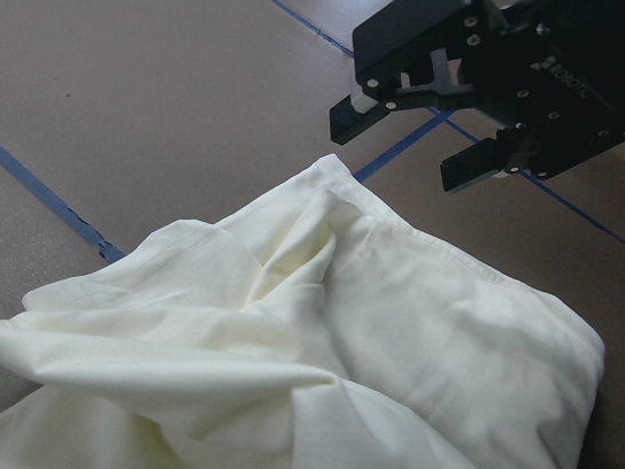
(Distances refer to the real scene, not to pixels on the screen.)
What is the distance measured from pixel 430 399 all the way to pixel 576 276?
0.239m

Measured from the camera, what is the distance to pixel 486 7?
8.22 inches

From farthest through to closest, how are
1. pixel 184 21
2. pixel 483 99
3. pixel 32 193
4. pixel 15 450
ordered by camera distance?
pixel 184 21 > pixel 32 193 > pixel 483 99 > pixel 15 450

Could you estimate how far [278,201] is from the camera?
1.235 feet

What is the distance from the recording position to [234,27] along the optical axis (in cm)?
55.8

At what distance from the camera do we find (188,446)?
0.238m

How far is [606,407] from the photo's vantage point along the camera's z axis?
1.204 ft

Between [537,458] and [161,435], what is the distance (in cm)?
19.7

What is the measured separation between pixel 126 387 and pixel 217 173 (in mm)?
193

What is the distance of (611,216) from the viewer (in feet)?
1.859

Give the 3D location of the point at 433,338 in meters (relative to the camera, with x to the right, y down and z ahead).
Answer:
(0.075, 0.065, 0.333)

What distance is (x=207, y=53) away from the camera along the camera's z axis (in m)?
0.503

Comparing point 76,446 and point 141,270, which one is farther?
point 141,270

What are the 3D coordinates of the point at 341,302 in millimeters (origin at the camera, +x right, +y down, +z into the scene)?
(18, 42, 331)

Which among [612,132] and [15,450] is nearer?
[15,450]

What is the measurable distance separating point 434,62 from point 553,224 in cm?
33.1

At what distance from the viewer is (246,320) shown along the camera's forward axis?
30.1 centimetres

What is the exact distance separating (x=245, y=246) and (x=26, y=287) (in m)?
0.120

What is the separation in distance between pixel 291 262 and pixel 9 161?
0.187 meters

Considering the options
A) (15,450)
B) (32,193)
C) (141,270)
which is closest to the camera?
(15,450)

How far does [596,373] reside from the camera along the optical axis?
34.6 cm

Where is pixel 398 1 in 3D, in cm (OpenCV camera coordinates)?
(3.8, -10.3, 23.4)

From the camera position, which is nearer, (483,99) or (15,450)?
(15,450)
